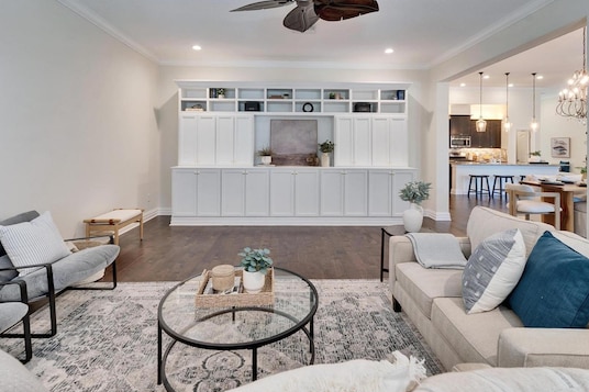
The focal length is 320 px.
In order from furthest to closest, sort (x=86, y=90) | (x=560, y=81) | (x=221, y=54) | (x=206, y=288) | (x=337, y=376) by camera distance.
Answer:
1. (x=560, y=81)
2. (x=221, y=54)
3. (x=86, y=90)
4. (x=206, y=288)
5. (x=337, y=376)

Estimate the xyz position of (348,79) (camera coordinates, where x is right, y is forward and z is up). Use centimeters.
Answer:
(106, 616, 228)

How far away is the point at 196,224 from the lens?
5.74 metres

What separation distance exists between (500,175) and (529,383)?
9836mm

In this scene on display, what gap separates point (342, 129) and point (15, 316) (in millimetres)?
5207

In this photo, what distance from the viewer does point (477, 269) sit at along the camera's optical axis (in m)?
1.73

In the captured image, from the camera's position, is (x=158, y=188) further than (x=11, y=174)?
Yes

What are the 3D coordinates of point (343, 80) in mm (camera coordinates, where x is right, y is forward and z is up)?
(957, 6164, 2254)

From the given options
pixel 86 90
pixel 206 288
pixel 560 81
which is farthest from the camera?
pixel 560 81

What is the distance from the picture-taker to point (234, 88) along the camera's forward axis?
19.8 feet

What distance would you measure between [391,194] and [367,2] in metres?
3.86

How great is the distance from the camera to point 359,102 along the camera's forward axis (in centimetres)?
604

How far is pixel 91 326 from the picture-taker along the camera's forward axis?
2.42 metres

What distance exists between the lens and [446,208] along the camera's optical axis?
241 inches

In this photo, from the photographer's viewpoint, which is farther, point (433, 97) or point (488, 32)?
point (433, 97)

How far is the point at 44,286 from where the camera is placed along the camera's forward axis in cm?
231

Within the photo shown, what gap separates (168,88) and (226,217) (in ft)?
9.16

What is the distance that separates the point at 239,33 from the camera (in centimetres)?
462

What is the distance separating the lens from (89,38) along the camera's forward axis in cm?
406

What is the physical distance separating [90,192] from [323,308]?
135 inches

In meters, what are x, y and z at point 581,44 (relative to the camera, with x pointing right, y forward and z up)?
(4.75, 5.15, 2.51)

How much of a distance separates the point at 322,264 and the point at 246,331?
6.87 feet
